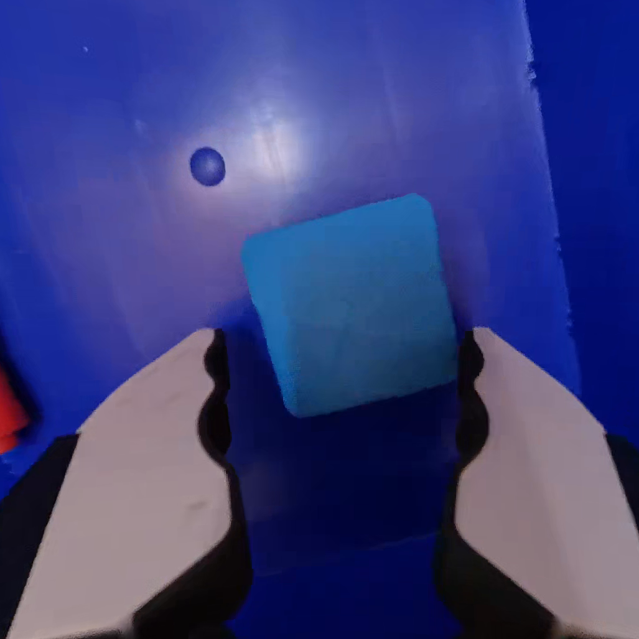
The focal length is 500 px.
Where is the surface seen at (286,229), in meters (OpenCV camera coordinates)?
(-0.007, -0.021, 0.125)

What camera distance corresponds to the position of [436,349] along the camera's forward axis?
0.127 meters

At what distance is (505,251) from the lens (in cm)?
14.7

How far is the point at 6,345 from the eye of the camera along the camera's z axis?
156 millimetres

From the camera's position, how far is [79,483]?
0.259 feet

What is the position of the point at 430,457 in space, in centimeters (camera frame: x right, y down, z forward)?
(3.7, 4.6, 15.9)

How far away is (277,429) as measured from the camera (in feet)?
0.521

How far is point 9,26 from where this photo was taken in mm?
142

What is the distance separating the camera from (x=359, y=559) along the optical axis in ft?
0.535

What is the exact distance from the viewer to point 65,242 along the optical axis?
151mm

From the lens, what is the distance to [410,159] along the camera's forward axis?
0.144 m
